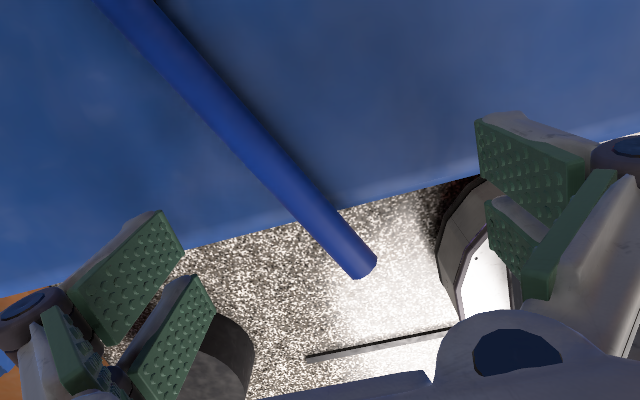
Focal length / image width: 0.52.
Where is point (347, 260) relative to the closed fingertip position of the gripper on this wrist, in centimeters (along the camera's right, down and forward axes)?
(0.9, 1.6, 1.9)

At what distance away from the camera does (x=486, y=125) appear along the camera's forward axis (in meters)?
0.10

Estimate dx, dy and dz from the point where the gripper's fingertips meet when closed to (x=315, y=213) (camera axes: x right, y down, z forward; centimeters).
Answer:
(-0.5, -0.5, 1.0)

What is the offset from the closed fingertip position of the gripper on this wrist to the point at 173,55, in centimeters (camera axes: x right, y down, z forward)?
(-5.2, -5.9, -1.3)

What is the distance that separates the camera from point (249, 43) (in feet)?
0.42

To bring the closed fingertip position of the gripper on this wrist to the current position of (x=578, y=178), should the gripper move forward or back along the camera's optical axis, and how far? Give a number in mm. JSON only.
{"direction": "back", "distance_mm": 58}

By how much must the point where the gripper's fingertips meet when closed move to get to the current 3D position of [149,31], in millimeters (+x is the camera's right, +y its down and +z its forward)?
(-59, -66, -16)

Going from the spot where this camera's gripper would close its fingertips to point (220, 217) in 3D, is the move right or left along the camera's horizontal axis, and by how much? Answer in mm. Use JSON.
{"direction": "left", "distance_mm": 49}

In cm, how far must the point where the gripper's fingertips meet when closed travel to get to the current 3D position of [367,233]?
102.1

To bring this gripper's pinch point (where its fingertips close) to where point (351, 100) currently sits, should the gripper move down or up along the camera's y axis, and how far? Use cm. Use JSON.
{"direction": "up", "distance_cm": 5.0}

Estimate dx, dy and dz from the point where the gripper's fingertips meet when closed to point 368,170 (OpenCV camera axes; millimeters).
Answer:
(18, -23, 18)

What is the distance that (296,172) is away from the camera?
13.6 centimetres

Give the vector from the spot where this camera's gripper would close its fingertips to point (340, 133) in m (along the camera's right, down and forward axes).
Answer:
(0.005, -0.038, 0.012)

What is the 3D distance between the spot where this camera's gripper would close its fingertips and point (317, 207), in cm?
1.4

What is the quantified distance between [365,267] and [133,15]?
12.6 cm

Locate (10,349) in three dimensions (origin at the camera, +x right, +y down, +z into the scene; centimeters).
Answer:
(-7.0, 3.4, 7.8)

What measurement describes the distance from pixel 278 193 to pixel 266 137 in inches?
0.88

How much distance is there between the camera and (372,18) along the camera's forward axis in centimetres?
12.3

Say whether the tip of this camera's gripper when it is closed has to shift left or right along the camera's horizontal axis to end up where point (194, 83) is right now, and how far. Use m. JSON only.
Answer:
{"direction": "left", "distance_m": 0.046}
